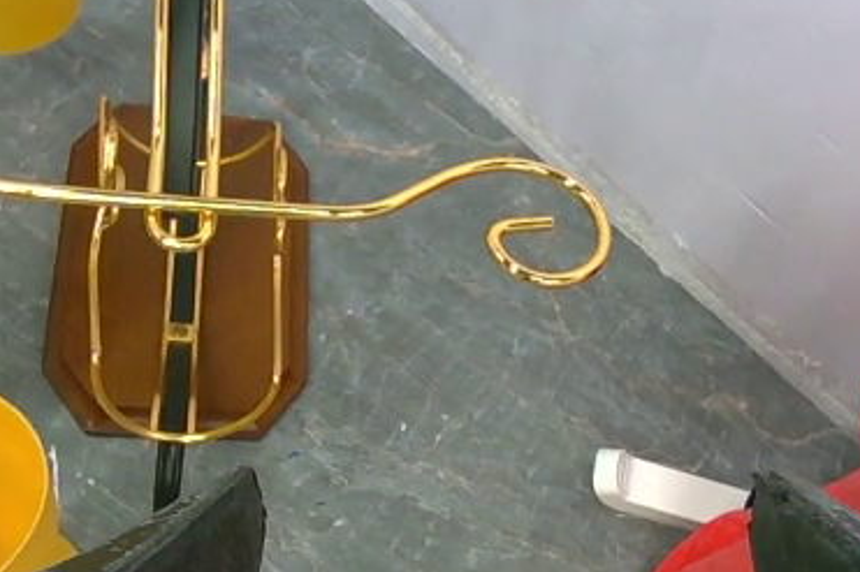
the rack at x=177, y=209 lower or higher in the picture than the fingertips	higher
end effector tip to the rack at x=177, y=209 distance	5.6 in
